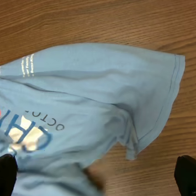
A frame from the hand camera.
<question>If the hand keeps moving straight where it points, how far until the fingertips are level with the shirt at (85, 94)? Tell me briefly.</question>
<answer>20.9 centimeters forward.</answer>
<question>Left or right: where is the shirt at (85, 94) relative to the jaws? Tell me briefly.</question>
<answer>From what I can see, left.</answer>
